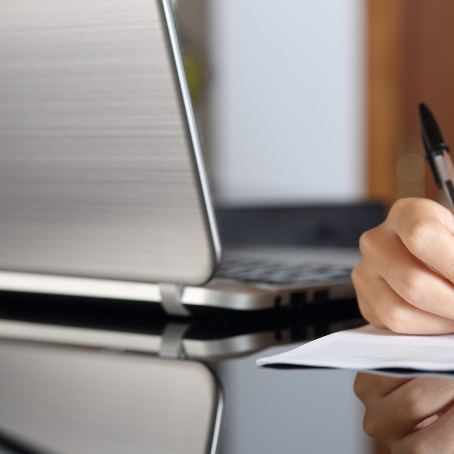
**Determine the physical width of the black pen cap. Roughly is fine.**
1 cm

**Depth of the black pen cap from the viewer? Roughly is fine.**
55 cm

